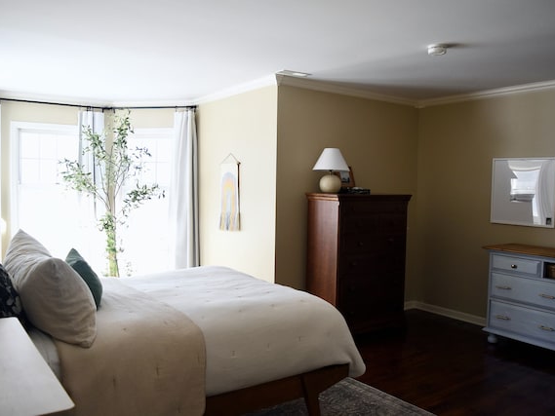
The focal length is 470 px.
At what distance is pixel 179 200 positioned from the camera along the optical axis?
564 cm

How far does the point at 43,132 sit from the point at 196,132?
72.0 inches

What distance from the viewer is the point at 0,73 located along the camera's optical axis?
4.42 metres

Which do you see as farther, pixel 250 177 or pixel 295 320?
pixel 250 177

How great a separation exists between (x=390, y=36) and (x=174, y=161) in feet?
10.8

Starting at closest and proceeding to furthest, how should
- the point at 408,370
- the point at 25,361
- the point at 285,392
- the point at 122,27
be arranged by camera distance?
the point at 25,361 → the point at 285,392 → the point at 122,27 → the point at 408,370

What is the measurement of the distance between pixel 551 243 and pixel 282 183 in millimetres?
2621

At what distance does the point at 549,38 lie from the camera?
3.11 m

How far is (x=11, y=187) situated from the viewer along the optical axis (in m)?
5.41

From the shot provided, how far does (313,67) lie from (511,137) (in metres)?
2.23

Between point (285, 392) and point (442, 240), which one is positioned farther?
point (442, 240)

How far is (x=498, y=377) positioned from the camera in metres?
3.61

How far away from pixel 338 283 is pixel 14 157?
4.01m

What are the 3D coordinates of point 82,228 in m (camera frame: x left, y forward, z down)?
(2.38, 5.68, 0.25)

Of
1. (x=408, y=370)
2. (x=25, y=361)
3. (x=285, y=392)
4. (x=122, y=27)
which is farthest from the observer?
(x=408, y=370)

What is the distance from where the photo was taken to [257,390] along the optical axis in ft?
7.95

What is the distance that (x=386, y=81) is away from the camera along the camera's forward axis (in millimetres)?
4486

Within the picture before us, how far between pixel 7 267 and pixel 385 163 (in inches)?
156

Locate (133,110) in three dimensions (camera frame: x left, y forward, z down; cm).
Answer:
(182, 586, -123)

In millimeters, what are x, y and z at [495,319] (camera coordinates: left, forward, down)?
(-2022, 4326, 1034)

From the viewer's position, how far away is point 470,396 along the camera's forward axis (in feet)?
10.8

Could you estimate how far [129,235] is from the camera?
590cm

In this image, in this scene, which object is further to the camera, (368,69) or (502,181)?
(502,181)
